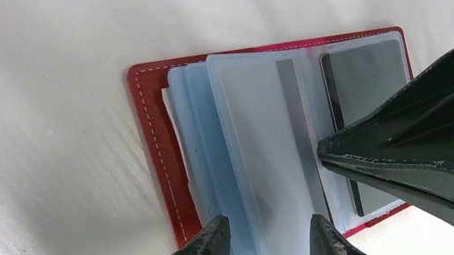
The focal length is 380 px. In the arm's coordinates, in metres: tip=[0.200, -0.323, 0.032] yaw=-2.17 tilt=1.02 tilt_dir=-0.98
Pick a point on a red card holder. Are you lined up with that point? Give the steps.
Red card holder: pixel (148, 74)
Where the gripper would land, going straight down: (255, 222)
Offset right in the picture ~ -0.043 m
Offset up in the picture ~ 0.058 m
Picture right, in the arm's axes = (cos(yaw), sin(yaw)) = (cos(-2.17), sin(-2.17)) = (-0.564, -0.826)
Picture up, in the arm's axes = (-sin(yaw), cos(yaw)) = (0.826, -0.564)
Move = offset right * picture right + offset up * picture up = -0.043 * (-0.564, -0.826) + 0.058 * (0.826, -0.564) = (0.072, 0.003) m
New position = tip + move = (0.200, -0.323) + (0.072, 0.003) = (0.272, -0.320) m
Length of the move = sqrt(0.072**2 + 0.003**2) = 0.072 m
Lined up (within 0.02 m)? 0.072 >= 0.02, so no
